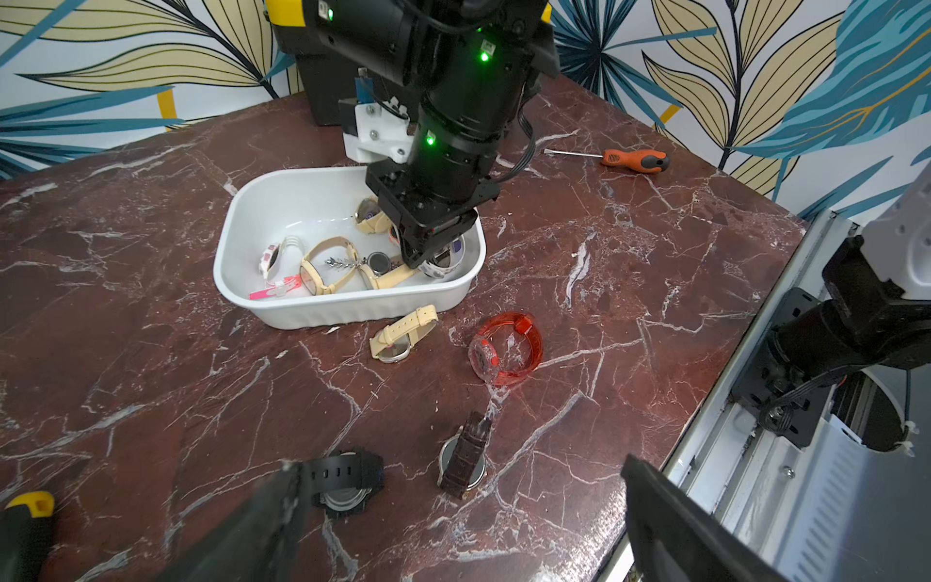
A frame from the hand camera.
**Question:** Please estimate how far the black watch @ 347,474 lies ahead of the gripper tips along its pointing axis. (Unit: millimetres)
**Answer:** 81 mm from the fingertips.

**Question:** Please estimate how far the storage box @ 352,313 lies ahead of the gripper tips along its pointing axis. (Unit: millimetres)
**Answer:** 210 mm from the fingertips.

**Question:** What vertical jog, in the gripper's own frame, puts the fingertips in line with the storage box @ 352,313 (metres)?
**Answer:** The gripper's vertical error to the storage box @ 352,313, expressed in its own frame, is 0.074 m down.

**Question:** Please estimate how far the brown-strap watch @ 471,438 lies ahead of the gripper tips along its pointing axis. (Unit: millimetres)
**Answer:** 100 mm from the fingertips.

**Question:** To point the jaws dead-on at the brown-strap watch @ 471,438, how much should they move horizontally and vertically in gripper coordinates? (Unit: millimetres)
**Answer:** Go 5 mm to the right and 105 mm down.

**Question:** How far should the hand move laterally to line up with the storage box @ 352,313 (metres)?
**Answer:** Best guess: 0.108 m to the left.

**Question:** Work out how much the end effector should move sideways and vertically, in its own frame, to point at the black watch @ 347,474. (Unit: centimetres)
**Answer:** Aligning the claw with the black watch @ 347,474 in the tool frame takes 7.9 cm to the left and 11.5 cm down.

